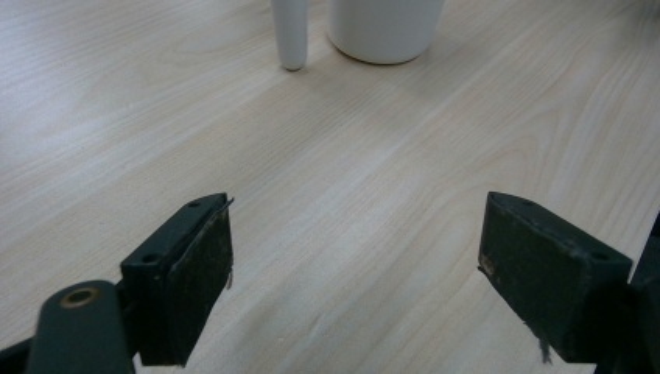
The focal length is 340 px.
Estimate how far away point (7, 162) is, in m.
0.16
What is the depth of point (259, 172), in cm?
16.3
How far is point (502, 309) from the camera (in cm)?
13.0
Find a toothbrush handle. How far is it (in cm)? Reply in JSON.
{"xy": [291, 35], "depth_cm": 18.9}
